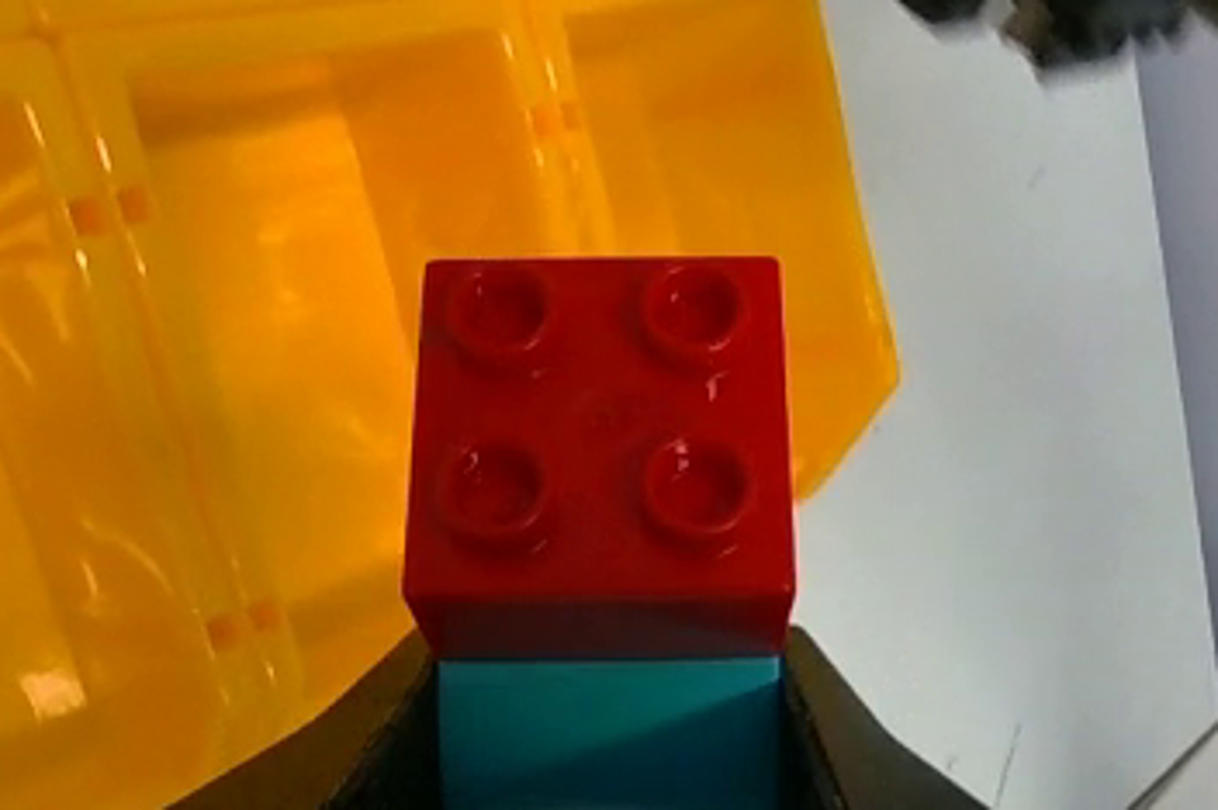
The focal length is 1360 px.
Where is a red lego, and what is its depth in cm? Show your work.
Location: (600, 403)
Endpoints: (600, 261), (600, 655)
Apparent size = 655 − 261 = 394 px
Actual size ≈ 3.4 cm
Depth = focal length × actual size / apparent size = 1360 × 3.4 / 394 = 11.7 cm
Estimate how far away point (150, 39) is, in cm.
27.0
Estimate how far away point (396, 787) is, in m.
0.103
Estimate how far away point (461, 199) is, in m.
0.362
